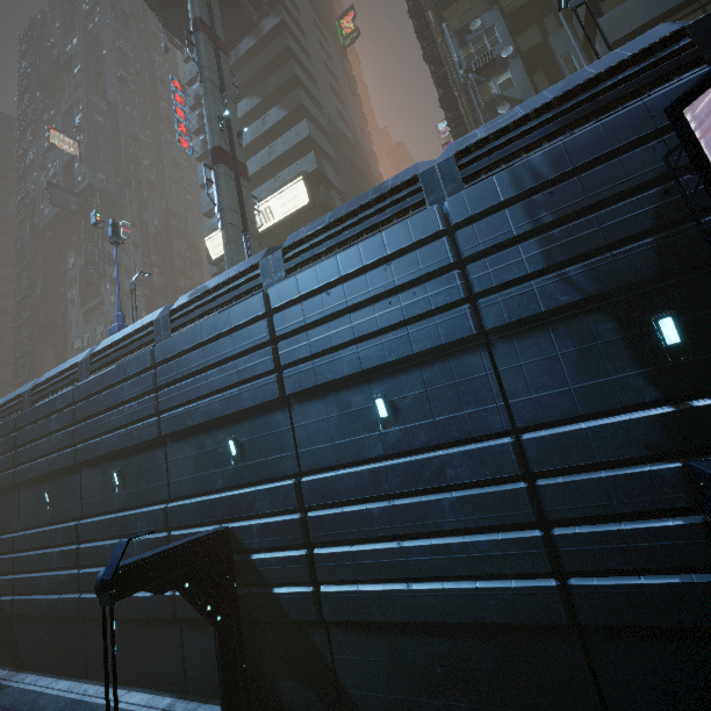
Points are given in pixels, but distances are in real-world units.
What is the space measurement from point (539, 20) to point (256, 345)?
2517 centimetres

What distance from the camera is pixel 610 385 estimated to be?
297 inches

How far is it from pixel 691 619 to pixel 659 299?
5.66 meters

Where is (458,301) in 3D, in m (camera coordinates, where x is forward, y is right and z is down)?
(9.01, 2.48, -1.31)

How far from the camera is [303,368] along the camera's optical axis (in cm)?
1094

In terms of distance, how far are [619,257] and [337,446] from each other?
788 centimetres

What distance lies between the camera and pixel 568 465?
24.8 feet

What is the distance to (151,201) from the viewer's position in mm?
49607

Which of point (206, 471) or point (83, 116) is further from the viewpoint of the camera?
point (83, 116)

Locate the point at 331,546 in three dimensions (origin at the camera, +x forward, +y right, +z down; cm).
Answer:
(1007, -65, 514)

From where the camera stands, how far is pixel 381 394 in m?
9.89

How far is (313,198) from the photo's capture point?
85.7 ft

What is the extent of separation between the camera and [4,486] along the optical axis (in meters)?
19.4

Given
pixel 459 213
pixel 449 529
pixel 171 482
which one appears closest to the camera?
pixel 449 529

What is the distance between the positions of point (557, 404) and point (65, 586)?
795 inches

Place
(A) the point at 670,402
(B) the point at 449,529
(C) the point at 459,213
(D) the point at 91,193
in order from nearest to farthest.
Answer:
1. (A) the point at 670,402
2. (B) the point at 449,529
3. (C) the point at 459,213
4. (D) the point at 91,193

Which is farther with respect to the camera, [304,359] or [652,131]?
[304,359]

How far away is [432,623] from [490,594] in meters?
1.60

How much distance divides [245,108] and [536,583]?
3711cm

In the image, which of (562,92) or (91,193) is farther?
(91,193)

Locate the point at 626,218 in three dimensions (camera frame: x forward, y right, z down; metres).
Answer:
(7.53, 5.45, -2.75)

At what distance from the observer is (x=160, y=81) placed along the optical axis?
56170 millimetres

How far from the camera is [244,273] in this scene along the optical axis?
13376 millimetres
